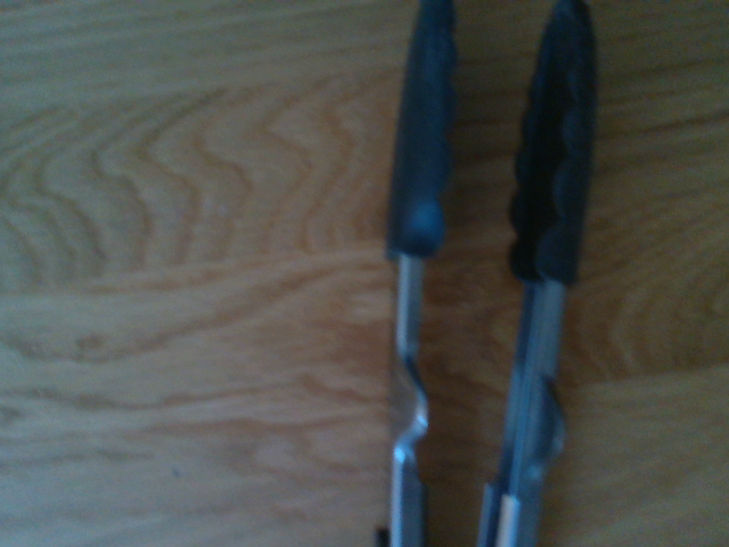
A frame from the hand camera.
Need depth of the spot at pixel [352, 464] from the camera. Give it in cm.
Answer: 20.2 centimetres.
Quick check: how far is the spot at pixel [573, 492] from the spot at pixel [352, 464] (cm)?
Answer: 6.6 centimetres.
Can you estimate how far the spot at pixel [631, 259] is from the spot at pixel [153, 78] (cm)?
Answer: 15.6 centimetres.
